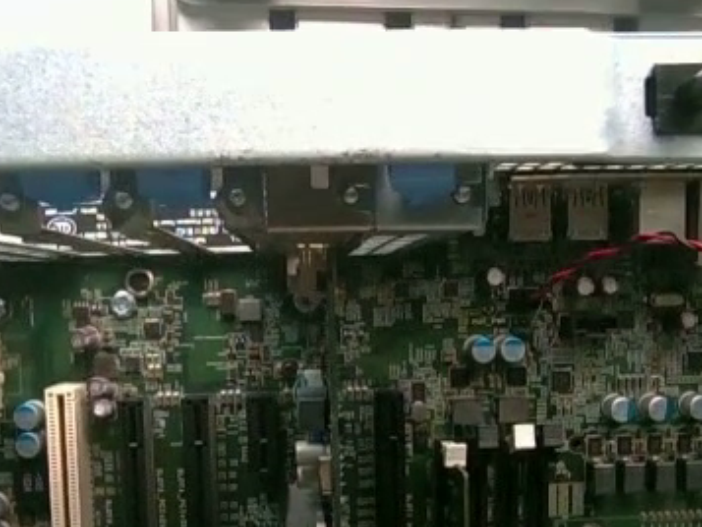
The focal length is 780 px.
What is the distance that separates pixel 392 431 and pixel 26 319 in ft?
0.402

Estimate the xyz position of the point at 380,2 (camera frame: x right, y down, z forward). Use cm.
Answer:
(1.0, -8.6, 27.1)

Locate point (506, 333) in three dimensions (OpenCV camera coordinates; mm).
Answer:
(50, 23, 253)

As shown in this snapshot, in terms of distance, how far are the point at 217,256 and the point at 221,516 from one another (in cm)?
8.4

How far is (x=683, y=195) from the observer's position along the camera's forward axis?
22.9cm

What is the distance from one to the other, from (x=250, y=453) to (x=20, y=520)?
0.256ft

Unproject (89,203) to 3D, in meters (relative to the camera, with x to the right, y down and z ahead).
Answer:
(-0.046, -0.010, 0.137)

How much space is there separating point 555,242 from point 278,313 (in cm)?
9.1

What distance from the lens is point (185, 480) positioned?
0.244 m

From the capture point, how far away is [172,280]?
0.247 metres

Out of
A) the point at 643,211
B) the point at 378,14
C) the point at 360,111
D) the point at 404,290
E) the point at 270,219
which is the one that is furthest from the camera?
the point at 378,14

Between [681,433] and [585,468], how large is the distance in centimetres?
3.4

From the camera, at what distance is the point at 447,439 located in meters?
0.251

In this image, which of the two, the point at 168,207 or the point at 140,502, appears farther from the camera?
the point at 140,502

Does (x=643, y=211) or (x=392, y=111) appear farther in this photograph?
(x=643, y=211)

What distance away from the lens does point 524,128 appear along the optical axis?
0.103 m

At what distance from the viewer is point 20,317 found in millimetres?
243

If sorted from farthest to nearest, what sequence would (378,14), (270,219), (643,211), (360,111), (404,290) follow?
(378,14)
(404,290)
(643,211)
(270,219)
(360,111)

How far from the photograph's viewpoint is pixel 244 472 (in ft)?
0.807

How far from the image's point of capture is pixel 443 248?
0.829ft

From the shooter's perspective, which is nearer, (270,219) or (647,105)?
(647,105)

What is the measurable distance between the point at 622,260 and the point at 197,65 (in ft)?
0.613

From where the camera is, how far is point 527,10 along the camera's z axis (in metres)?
0.275
